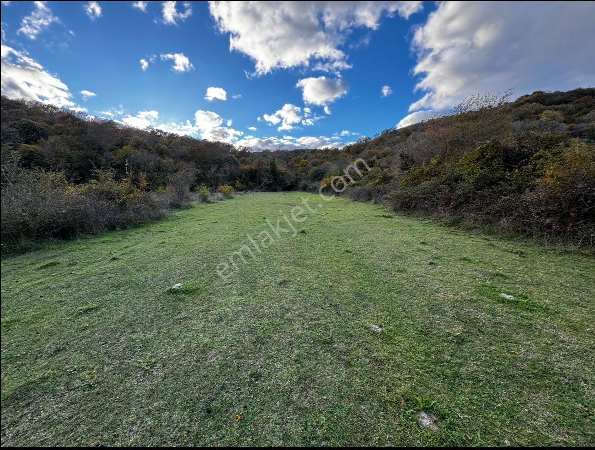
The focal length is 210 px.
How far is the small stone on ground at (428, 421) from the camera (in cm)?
143.4
